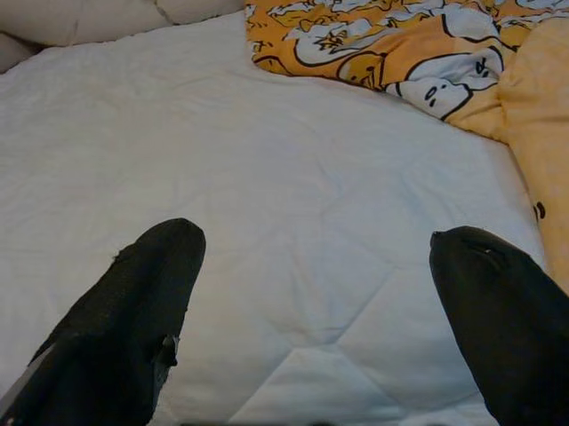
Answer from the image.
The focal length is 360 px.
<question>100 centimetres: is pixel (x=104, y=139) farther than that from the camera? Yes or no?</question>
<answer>No.</answer>
